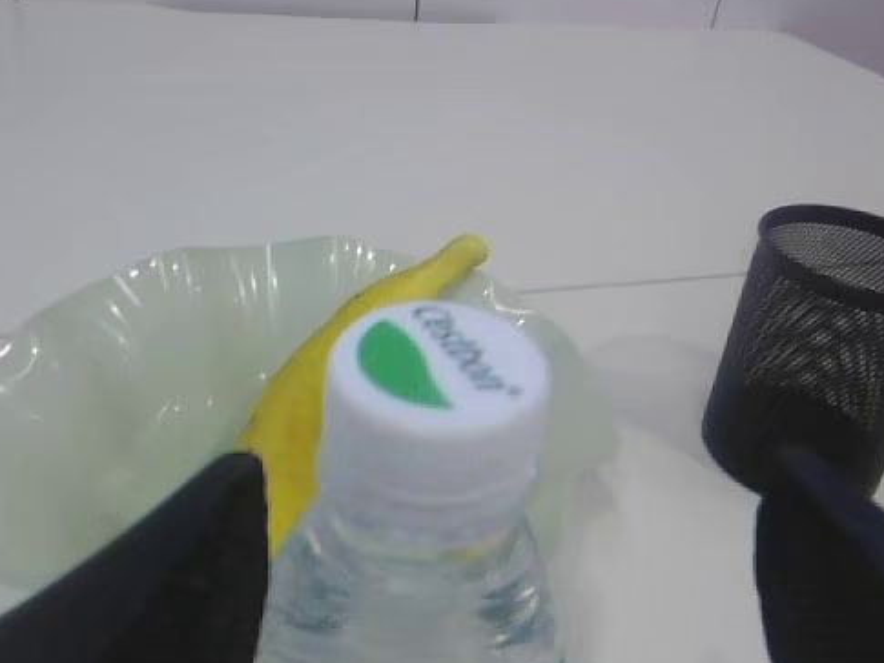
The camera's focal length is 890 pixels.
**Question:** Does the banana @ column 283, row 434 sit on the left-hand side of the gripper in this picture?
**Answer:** Yes.

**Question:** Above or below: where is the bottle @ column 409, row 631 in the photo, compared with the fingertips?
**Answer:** Below.

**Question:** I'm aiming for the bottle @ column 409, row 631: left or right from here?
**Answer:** Left.

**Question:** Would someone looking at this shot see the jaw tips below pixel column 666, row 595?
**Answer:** No.

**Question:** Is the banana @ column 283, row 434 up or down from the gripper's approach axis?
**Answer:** Down.

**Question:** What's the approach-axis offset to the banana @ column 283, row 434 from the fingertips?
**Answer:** 0.158 metres.

